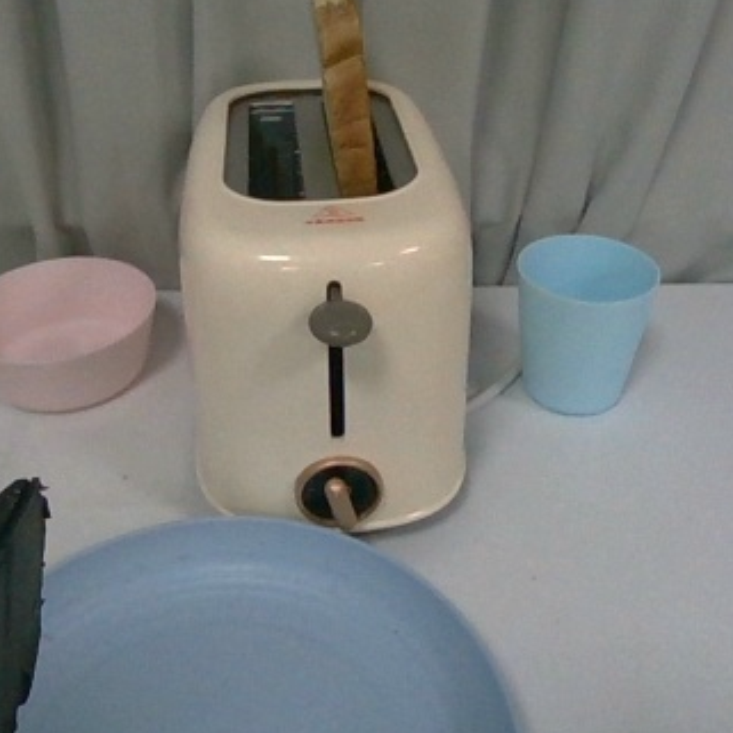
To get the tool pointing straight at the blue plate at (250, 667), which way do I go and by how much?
left by 1.2 inches / down by 10.0 inches
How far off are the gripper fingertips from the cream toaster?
10.1 inches
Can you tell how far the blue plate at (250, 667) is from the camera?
14.6 inches
